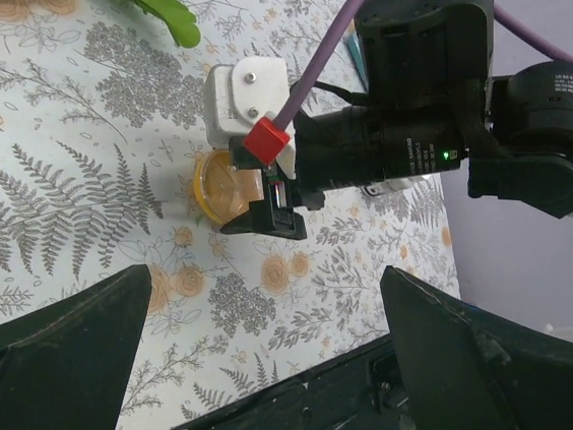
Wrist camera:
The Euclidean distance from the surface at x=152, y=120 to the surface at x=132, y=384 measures 218mm.
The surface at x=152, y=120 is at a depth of 346mm.
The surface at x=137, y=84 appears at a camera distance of 341mm.
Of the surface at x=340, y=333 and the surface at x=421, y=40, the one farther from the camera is the surface at x=340, y=333.
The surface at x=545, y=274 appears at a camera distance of 721mm.
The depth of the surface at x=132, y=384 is 292mm.
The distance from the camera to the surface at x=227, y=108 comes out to 212mm.
